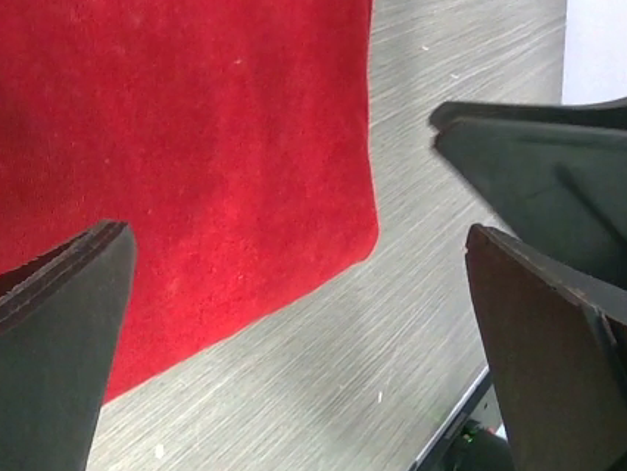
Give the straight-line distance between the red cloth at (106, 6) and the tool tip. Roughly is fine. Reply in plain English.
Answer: Close to 93 mm.
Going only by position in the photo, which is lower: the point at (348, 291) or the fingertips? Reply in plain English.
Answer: The point at (348, 291) is lower in the photo.
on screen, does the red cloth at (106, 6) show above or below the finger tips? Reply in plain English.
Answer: The red cloth at (106, 6) appears above the finger tips in the photo.
